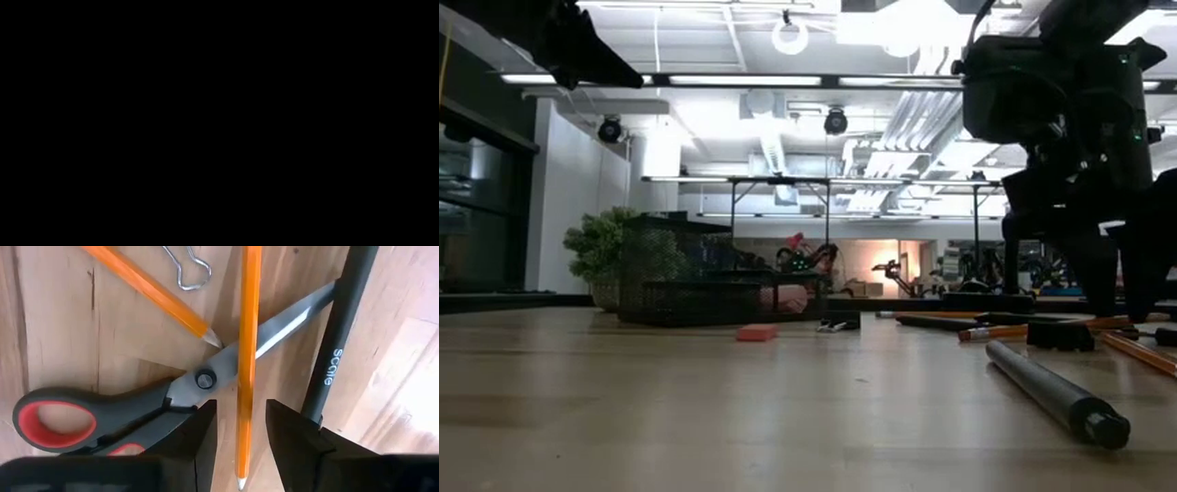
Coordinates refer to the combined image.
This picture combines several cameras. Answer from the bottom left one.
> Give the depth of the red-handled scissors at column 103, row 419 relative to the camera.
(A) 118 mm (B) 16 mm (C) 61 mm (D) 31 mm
A
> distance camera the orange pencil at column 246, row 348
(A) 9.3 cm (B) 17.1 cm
A
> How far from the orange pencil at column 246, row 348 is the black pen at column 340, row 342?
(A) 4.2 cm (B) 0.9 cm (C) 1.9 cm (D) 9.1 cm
A
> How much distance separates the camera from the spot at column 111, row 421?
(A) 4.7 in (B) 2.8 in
A
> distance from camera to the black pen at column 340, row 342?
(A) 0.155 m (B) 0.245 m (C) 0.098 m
C
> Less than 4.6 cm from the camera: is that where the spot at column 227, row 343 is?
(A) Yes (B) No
B
